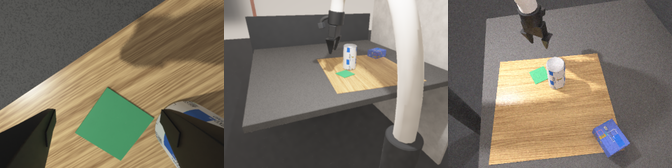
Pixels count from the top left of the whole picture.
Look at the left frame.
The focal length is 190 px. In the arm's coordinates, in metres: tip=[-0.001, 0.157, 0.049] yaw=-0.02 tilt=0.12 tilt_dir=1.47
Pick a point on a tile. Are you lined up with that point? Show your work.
Tile: at (114, 124)
Spot straight below the gripper: (98, 78)
Error right in the image ≈ 0.019 m
Error up in the image ≈ -0.056 m
Image right, in the arm's axes = (cos(yaw), sin(yaw)) = (cos(-0.02), sin(-0.02)) = (1.000, -0.020)
Image up, in the arm's axes = (-sin(yaw), cos(yaw)) = (0.020, 1.000)
Move = error right × image right + error up × image up = 0.019 × (1.000, -0.020) + (-0.056) × (0.020, 1.000) = (0.018, -0.056) m
New position = tip + move = (-0.001, 0.157) + (0.018, -0.056) = (0.017, 0.101) m
Distance to move = √(0.018² + (-0.056)²) = 0.059 m
Lined up (within 0.02 m)? 0.059 ≥ 0.02, so no
